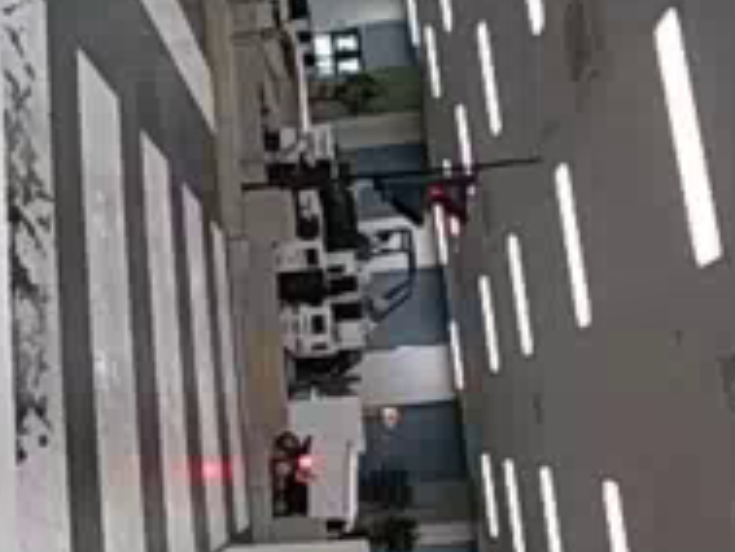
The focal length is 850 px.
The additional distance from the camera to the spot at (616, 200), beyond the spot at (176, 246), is 0.85 meters.
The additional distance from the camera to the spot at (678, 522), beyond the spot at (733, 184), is 1.09 meters.
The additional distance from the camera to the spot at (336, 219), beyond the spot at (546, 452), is 1.77 meters.
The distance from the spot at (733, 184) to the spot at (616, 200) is 1.67 meters.
